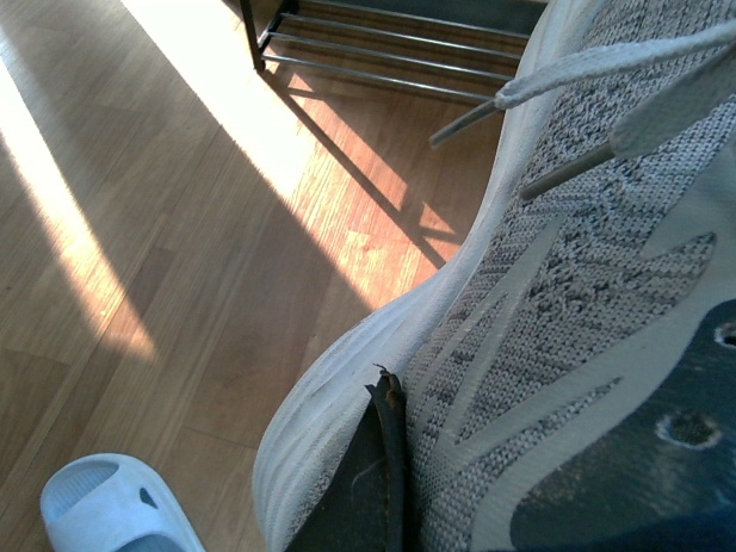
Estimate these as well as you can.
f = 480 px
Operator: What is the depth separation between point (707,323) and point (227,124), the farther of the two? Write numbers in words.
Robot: six hundred seventy-two millimetres
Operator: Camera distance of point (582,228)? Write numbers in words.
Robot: eighty-two millimetres
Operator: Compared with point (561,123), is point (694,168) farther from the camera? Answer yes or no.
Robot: no
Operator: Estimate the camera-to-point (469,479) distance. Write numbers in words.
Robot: sixty-five millimetres
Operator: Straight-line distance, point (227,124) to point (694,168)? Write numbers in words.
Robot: seven hundred forty-three millimetres
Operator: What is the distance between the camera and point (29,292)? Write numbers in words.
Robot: five hundred ninety-two millimetres
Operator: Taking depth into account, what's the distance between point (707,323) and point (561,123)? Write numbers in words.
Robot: fifty-nine millimetres
